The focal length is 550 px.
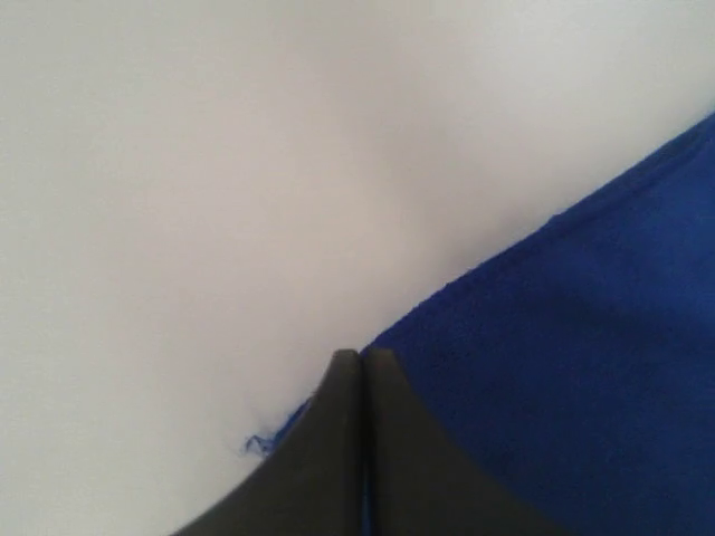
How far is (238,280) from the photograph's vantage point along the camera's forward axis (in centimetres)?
18.2

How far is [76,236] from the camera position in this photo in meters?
0.187

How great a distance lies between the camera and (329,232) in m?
0.187

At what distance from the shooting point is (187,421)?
0.556ft

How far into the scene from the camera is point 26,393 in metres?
0.173

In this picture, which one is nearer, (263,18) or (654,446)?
(654,446)

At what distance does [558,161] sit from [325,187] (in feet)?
0.275

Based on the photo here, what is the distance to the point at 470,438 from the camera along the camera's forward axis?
0.529ft

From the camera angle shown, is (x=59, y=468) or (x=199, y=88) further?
(x=199, y=88)

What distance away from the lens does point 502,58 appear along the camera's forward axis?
0.705 feet

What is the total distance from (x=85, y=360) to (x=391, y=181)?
116 millimetres

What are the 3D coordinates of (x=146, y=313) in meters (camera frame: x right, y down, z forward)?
(-0.068, 0.023, 0.179)

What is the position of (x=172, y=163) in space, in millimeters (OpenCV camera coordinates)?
(-65, -28, 196)

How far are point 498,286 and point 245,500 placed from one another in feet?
0.425

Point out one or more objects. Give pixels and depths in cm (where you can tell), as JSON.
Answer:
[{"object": "towel", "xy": [581, 336], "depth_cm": 17.3}, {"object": "loose thread", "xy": [259, 446]}]

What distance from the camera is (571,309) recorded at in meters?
0.175

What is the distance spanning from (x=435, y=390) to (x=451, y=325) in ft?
0.068
